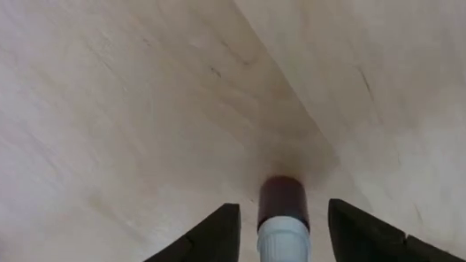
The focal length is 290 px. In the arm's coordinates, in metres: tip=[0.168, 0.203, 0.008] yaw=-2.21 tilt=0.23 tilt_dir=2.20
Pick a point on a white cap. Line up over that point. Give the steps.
White cap: pixel (283, 244)
Spot straight below the gripper: (285, 209)
Gap right in the image ≈ -0.001 m
Gap up in the image ≈ 0.005 m, after correcting for the viewing angle (in raw pixels, the point is below the landing spot)
Image right, in the arm's axes = (cos(yaw), sin(yaw)) = (cos(-2.21), sin(-2.21)) = (-0.597, -0.803)
Image up, in the arm's axes = (-sin(yaw), cos(yaw)) = (0.803, -0.597)
Move = gap right × image right + gap up × image up = -0.001 × (-0.597, -0.803) + 0.005 × (0.803, -0.597) = (0.005, -0.002) m
New position = tip + move = (0.168, 0.203) + (0.005, -0.002) = (0.173, 0.201) m
Length of the move = √(0.005² + (-0.002)²) = 0.005 m
Lined up already (within 0.02 m)? 0.005 < 0.02, so yes
